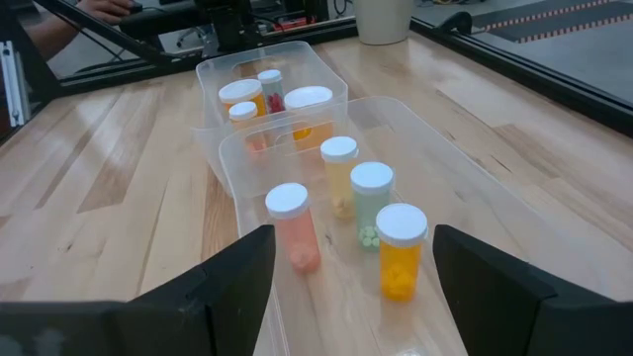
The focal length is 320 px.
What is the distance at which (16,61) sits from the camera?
1.817 ft

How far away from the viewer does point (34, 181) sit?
1.264ft

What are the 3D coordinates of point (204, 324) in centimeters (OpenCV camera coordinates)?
(-2.2, 2.8, 6.1)

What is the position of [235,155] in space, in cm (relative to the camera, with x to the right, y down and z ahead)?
(-7.2, -2.1, 28.0)

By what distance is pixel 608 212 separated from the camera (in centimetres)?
24.7

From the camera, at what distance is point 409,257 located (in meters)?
0.179

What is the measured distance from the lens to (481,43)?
0.521 m

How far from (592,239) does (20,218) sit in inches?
20.35

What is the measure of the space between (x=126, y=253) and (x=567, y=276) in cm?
33.5

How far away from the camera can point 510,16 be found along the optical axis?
10.976 ft

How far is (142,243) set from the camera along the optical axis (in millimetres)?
281

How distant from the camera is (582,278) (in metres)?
0.208

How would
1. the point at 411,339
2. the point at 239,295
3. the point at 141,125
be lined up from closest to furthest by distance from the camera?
the point at 239,295 < the point at 411,339 < the point at 141,125

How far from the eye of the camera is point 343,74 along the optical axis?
534 millimetres

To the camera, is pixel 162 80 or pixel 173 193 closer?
pixel 173 193

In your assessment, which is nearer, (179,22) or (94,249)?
(94,249)

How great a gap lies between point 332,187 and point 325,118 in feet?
0.216

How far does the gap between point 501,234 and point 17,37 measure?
78.0cm

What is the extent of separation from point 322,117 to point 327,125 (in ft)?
0.044

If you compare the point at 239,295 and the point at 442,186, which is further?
the point at 442,186

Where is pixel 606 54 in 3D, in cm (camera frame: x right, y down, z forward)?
(224.5, -97.3, 249.1)

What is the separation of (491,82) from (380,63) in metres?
0.184

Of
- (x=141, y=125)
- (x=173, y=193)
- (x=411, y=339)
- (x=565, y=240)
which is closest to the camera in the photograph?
(x=411, y=339)
